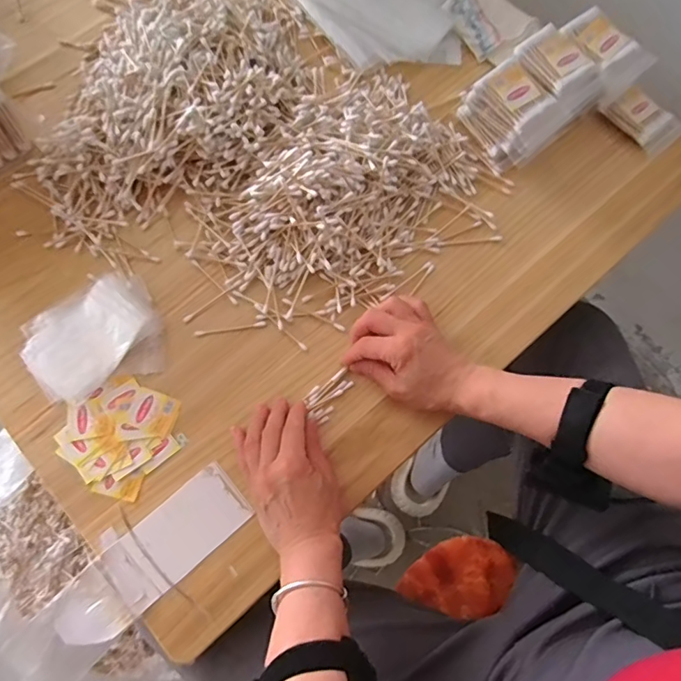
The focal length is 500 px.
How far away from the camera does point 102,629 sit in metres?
0.39

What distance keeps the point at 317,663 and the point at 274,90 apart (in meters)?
0.53

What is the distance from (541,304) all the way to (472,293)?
6.9 cm

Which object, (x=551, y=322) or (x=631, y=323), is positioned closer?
(x=551, y=322)

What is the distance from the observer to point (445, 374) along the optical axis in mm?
419

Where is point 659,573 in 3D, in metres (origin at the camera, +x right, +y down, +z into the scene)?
(0.259, 0.190, 0.386)

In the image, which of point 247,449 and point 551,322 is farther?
point 551,322

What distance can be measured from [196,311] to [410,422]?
0.23 m

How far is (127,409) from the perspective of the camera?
456 mm

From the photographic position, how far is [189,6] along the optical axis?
0.58 meters

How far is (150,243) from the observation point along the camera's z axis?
1.708 ft

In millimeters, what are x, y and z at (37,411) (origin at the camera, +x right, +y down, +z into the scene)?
(-277, 67, 459)

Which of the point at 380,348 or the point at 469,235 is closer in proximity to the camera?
the point at 380,348

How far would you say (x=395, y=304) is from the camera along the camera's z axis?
45.5cm

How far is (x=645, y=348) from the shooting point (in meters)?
0.87

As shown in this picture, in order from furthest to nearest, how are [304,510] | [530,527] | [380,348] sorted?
[530,527], [380,348], [304,510]

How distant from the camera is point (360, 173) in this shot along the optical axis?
0.51 m

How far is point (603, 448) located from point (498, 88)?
1.195 ft

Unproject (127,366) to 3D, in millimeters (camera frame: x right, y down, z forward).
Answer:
(-199, 26, 470)

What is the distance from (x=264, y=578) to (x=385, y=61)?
54.8 cm

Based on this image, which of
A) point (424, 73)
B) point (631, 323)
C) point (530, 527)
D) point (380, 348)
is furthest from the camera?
point (631, 323)

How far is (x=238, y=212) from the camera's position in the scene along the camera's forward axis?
51.7 cm

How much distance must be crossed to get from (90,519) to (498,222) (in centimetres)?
48.1
